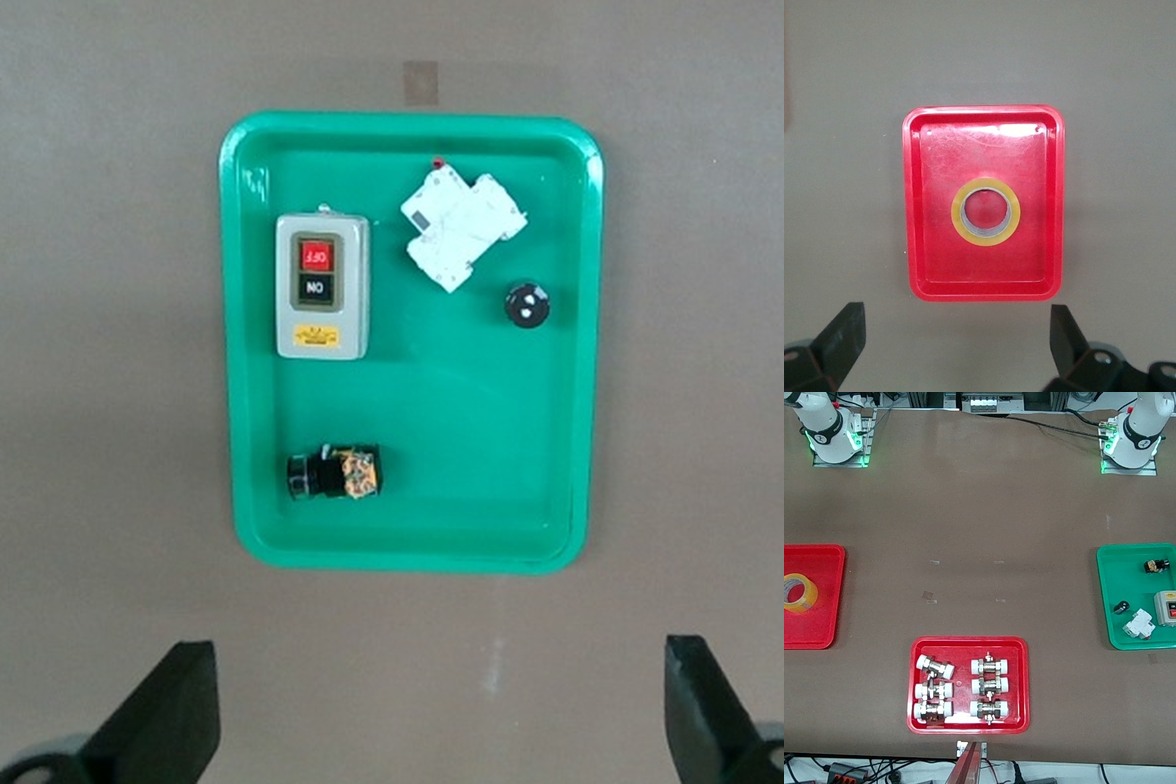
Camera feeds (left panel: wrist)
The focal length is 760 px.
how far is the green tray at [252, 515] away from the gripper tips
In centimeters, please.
About 43.9 centimeters.
